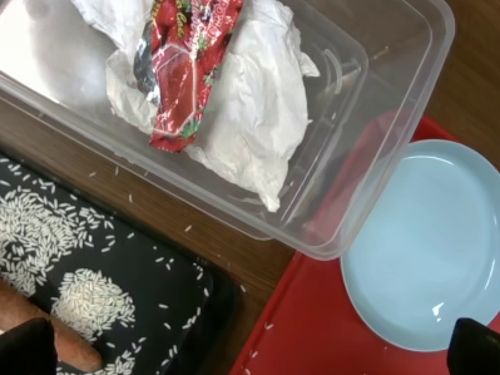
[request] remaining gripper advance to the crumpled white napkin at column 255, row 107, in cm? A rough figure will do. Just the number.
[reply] 23
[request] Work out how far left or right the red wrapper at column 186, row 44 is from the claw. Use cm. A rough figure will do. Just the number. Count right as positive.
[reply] -5
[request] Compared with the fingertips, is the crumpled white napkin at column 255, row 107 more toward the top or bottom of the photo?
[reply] top
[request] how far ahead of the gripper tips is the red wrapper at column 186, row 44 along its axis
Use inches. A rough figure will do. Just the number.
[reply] 9
